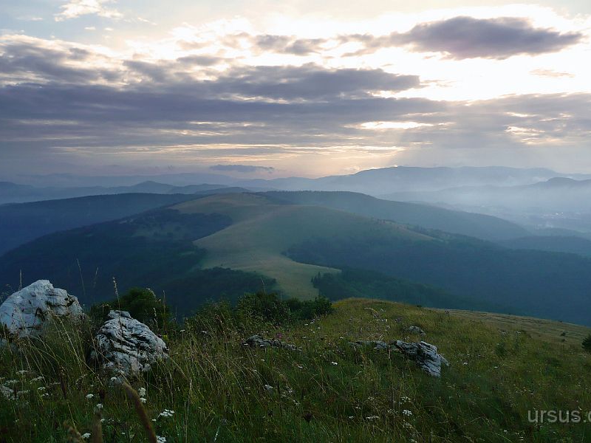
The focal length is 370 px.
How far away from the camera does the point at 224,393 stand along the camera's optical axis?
5533 mm

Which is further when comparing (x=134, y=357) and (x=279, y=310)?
(x=279, y=310)

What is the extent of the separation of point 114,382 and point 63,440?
5.73 feet

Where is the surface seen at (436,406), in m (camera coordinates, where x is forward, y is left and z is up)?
(7.35, -2.76, -3.65)

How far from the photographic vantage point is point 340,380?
7.37 meters

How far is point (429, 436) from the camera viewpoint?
5.86m

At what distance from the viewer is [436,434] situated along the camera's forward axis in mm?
6278

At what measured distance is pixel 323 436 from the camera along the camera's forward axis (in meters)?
4.48

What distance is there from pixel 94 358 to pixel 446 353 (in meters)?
13.4

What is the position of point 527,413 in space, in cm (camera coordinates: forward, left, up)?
(884, -548, -456)

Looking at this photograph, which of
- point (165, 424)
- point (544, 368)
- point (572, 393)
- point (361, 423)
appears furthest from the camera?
point (544, 368)

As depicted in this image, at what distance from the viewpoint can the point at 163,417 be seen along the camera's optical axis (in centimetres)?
481

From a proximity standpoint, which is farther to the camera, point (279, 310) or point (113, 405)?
point (279, 310)

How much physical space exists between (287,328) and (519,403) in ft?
24.3

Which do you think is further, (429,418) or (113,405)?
(429,418)

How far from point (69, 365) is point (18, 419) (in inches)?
69.5

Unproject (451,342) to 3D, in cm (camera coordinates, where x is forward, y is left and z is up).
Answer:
(1804, -753, -586)

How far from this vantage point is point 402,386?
24.0 feet

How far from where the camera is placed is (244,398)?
5.52m

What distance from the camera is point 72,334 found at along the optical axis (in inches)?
298

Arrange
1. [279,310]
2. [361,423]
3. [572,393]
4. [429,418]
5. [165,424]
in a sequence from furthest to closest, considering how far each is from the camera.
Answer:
1. [279,310]
2. [572,393]
3. [429,418]
4. [361,423]
5. [165,424]

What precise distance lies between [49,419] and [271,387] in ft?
9.80

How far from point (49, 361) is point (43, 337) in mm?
1178
